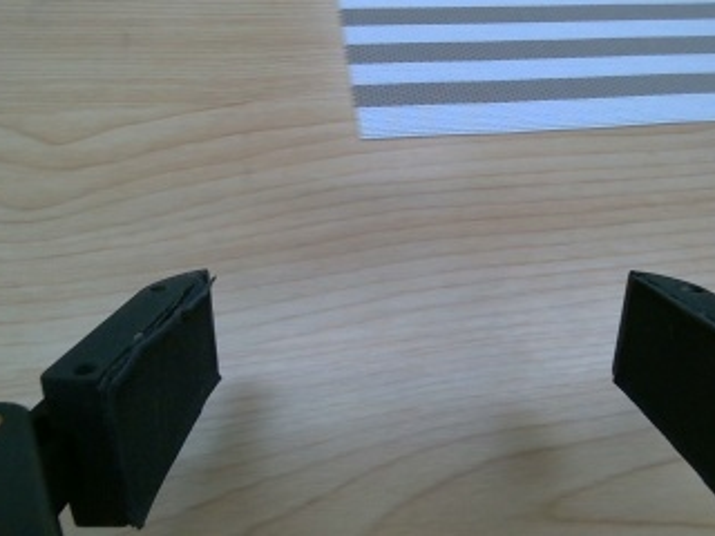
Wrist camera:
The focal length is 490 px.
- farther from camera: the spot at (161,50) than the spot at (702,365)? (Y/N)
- Y
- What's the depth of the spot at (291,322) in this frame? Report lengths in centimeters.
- about 12.5 cm
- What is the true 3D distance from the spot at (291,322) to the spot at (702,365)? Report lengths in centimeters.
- about 8.8 cm
